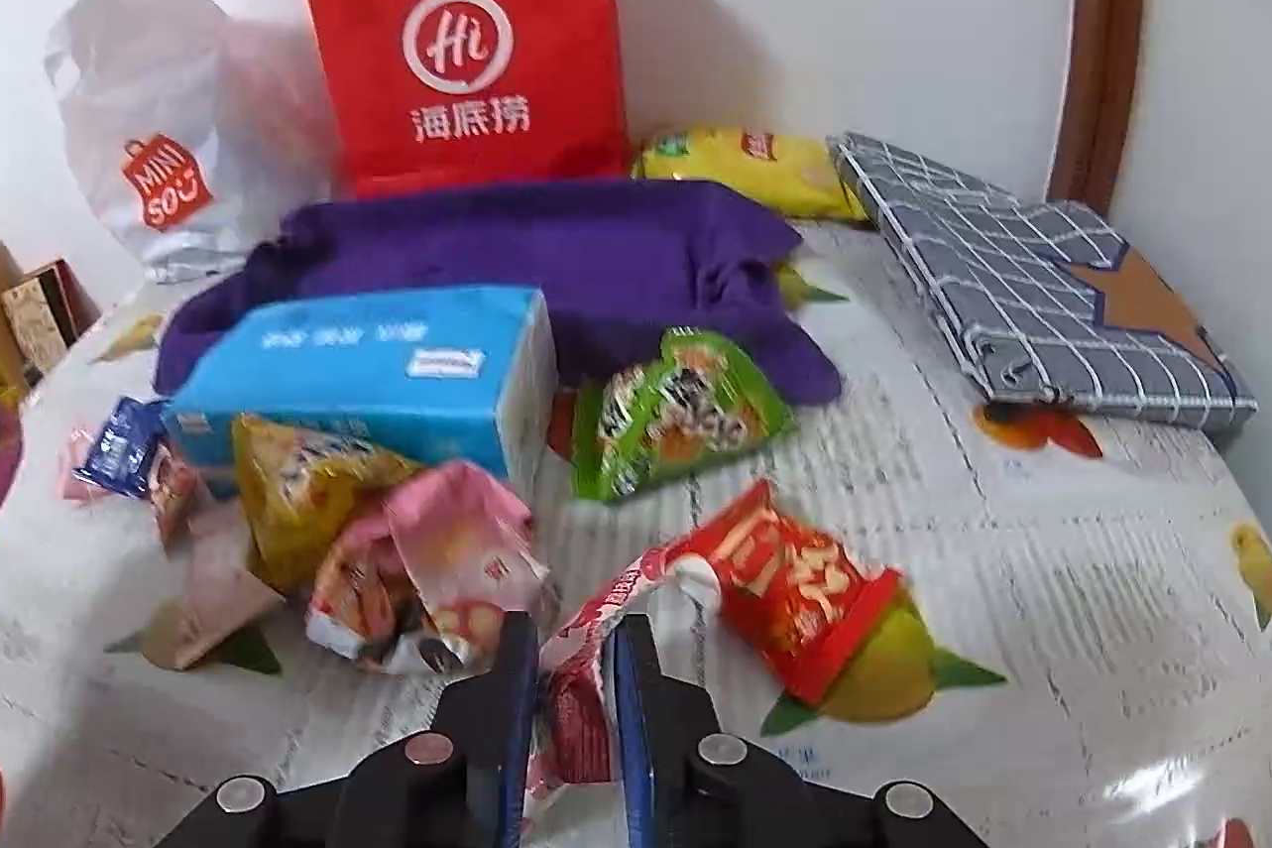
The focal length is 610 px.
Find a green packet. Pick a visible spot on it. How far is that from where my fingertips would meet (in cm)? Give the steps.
Where the fingertips would meet: pixel (580, 645), depth ≈ 12.9 cm
Green packet: pixel (673, 413), depth ≈ 21.7 cm
Forward = object depth − fingertip depth = 21.7 − 12.9 = 8.8 cm
Right of the fingertips ≈ 3.4 cm
Down from the fingertips ≈ -5.9 cm
Distance = √(forward² + right² + down²) = √(8.8² + 3.4² + (-5.9)²) = 11.1 cm
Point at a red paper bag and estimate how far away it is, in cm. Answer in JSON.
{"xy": [465, 41], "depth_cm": 35.5}
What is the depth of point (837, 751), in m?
0.151
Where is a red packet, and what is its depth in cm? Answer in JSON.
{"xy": [802, 586], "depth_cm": 17.6}
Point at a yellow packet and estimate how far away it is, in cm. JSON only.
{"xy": [306, 487], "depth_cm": 16.0}
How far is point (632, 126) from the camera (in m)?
0.490
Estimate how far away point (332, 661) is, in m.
0.191
